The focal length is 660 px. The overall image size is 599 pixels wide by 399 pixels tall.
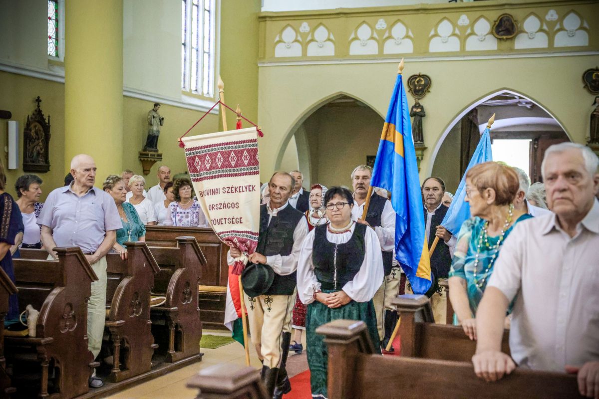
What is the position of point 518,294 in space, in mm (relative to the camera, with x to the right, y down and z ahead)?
(667, 288, 1994)

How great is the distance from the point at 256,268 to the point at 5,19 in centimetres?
729

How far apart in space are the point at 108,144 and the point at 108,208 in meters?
4.91

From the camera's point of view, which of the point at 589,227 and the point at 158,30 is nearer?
the point at 589,227

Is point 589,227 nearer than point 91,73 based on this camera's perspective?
Yes

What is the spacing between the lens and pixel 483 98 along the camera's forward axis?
35.0 ft

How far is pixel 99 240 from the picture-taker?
16.0ft

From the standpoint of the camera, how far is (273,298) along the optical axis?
4.44m

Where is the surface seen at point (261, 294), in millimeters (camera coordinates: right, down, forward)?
(-254, 640, 4414)

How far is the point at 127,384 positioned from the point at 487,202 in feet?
11.1

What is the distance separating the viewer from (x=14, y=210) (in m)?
4.10

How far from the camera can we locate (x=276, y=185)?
14.3 feet

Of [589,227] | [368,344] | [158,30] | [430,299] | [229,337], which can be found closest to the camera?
[589,227]

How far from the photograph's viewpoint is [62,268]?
438 cm

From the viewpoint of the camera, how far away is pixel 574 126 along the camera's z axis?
10.2m

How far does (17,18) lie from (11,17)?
0.27ft

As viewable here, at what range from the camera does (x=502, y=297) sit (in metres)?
1.94

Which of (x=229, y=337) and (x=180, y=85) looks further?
(x=180, y=85)

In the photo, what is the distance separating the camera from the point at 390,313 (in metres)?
6.30

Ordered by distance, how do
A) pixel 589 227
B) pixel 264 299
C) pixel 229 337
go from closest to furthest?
pixel 589 227
pixel 264 299
pixel 229 337

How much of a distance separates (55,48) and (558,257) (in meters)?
10.4

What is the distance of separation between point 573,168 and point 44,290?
376 centimetres

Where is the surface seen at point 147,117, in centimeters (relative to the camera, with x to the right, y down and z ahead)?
(-288, -154, 1238)
